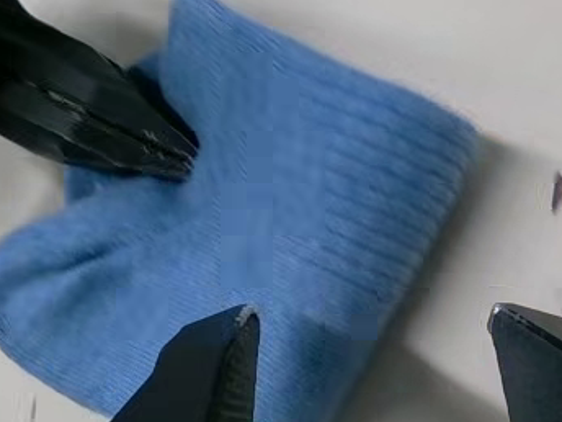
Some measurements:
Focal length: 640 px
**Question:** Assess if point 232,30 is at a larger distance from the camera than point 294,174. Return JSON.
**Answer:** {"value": true}

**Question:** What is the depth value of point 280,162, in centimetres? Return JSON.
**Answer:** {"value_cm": 13.1}

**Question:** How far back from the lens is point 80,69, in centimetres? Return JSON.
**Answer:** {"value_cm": 16.9}

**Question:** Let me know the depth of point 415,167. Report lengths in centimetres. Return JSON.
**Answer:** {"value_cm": 11.1}

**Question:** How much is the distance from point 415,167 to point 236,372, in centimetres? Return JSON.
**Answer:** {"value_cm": 5.1}

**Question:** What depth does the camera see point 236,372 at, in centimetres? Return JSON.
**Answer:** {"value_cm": 7.9}

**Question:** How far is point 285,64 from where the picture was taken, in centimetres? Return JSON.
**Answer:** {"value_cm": 13.5}

